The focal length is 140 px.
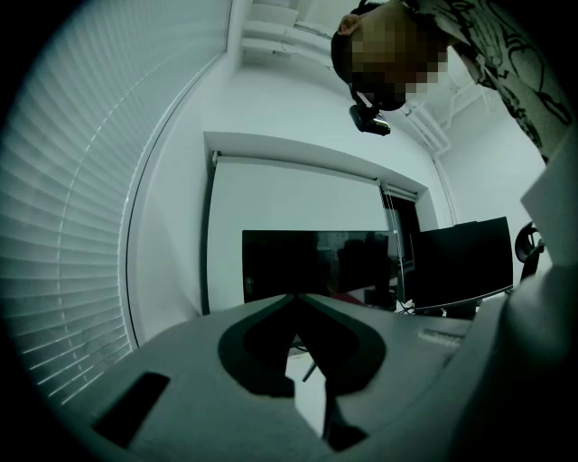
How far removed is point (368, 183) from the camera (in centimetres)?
101.6

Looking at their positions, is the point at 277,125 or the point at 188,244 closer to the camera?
the point at 188,244

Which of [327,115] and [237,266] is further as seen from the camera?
[327,115]

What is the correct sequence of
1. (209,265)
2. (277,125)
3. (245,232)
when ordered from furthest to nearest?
1. (277,125)
2. (209,265)
3. (245,232)

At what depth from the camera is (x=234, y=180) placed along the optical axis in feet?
2.283

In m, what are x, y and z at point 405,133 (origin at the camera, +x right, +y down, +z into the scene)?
(1.605, -1.365, 1.351)

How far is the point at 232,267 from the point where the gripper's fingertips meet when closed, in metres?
0.606

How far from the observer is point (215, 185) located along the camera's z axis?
2.165ft

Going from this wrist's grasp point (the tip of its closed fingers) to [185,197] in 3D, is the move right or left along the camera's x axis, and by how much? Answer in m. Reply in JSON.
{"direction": "left", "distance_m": 0.446}

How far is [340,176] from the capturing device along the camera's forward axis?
0.930 meters

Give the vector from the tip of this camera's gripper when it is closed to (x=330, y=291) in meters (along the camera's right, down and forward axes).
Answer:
(0.110, 0.137, 0.280)

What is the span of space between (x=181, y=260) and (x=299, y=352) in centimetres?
58.0

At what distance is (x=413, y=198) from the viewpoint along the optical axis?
4.281 ft

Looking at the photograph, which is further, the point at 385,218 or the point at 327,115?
the point at 385,218

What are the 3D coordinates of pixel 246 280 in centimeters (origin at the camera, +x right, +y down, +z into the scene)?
(-11.8, 13.0, 33.2)

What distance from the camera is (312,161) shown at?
0.856m

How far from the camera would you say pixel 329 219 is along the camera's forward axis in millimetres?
826

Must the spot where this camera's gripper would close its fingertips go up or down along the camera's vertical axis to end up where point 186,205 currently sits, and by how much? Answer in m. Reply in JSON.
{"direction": "up", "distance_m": 0.159}

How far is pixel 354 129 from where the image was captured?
905mm

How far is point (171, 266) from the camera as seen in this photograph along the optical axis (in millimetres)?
367

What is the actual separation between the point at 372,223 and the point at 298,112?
37.78 inches

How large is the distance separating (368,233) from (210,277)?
713 millimetres

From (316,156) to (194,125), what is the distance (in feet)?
2.288

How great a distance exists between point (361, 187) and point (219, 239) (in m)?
1.044

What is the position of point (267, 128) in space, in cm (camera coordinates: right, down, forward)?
(-13.2, -56.7, 65.1)

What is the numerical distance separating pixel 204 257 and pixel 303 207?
2.124ft

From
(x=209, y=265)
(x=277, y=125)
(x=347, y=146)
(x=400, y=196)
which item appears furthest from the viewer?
(x=400, y=196)
